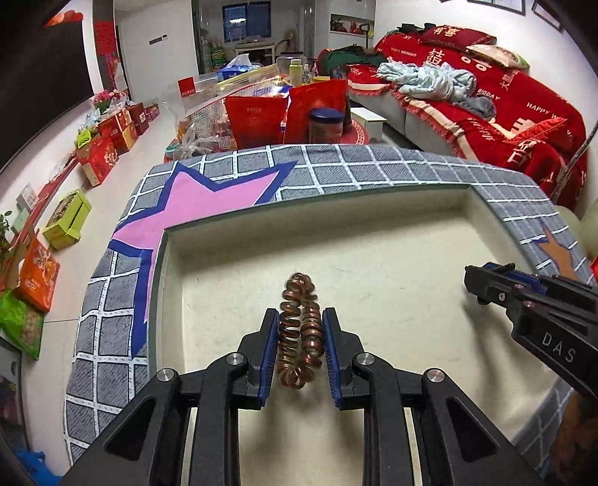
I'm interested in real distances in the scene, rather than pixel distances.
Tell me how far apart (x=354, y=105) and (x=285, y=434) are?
202.8cm

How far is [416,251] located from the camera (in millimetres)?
171

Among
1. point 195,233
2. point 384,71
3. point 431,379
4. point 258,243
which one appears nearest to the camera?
point 431,379

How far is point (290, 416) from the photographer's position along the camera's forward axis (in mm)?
104

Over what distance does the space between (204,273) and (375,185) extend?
18.3cm

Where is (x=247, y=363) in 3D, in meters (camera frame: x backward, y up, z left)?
(-0.075, -0.039, 0.019)

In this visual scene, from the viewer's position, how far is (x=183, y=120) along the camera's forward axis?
538mm

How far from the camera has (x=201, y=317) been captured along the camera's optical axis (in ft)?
0.455

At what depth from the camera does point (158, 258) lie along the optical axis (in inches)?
5.21

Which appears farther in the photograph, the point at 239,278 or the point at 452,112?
the point at 452,112

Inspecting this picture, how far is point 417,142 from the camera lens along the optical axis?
3.780 feet

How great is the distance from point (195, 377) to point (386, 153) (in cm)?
30.2

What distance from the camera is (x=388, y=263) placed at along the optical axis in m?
0.164

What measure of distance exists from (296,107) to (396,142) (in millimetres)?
1251

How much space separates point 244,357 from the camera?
3.00 inches

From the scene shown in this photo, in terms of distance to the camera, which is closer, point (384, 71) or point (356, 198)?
point (356, 198)

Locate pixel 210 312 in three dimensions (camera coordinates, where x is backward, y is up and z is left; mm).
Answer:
(-141, -37, 60)

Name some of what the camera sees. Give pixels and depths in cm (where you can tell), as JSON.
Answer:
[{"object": "pink star", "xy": [194, 202], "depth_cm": 20.8}, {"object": "tray", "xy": [374, 269], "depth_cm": 16.1}, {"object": "brown coil", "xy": [300, 331], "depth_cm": 11.2}, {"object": "red sofa", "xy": [486, 93]}]
